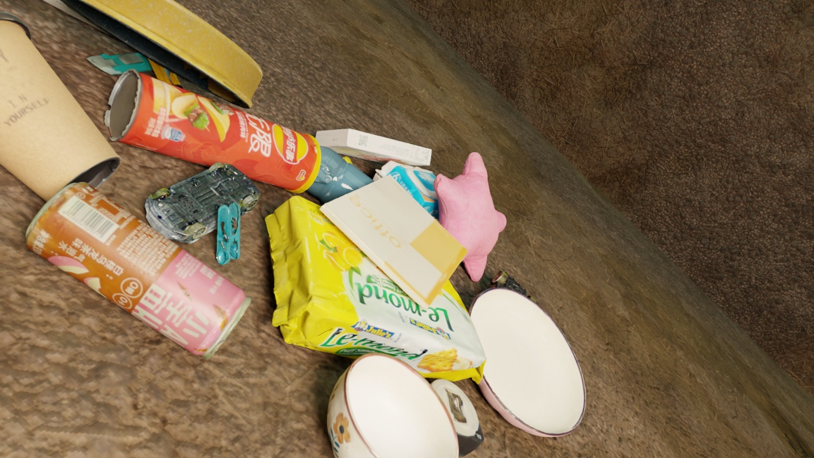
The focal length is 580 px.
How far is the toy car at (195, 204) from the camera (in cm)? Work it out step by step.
Opposite edges: (153, 228), (246, 176)
Actual size ≈ 10.0 cm
Size in the image = √((246 − 153)² + (228 − 176)²) = 107 px
Distance from the camera = focal length × actual size ÷ size in the image = 580 × 10.0 ÷ 107 = 54.2 cm
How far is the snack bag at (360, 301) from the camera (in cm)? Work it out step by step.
Opposite edges: (269, 249), (481, 375)
Actual size ≈ 25.0 cm
Size in the image = √((481 − 269)² + (375 − 249)²) = 247 px
Distance from the camera = focal length × actual size ÷ size in the image = 580 × 25.0 ÷ 247 = 58.7 cm
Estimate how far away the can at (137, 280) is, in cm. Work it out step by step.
Opposite edges: (43, 205), (233, 329)
Actual size ≈ 16.2 cm
Size in the image = √((233 − 43)² + (329 − 205)²) = 227 px
Distance from the camera = focal length × actual size ÷ size in the image = 580 × 16.2 ÷ 227 = 41.4 cm
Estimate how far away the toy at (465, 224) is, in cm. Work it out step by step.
Opposite edges: (438, 174), (480, 279)
Actual size ≈ 16.4 cm
Size in the image = √((480 − 438)² + (279 − 174)²) = 113 px
Distance from the camera = focal length × actual size ÷ size in the image = 580 × 16.4 ÷ 113 = 84.2 cm
